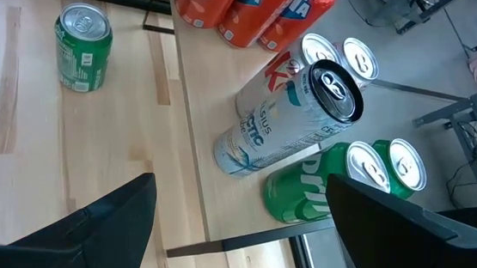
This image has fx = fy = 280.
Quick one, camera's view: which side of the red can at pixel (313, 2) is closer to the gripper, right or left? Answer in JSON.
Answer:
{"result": "left"}
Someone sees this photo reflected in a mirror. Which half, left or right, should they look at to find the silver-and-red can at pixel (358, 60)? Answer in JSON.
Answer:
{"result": "left"}
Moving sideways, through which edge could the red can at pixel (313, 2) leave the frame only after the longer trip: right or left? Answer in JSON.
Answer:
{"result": "left"}
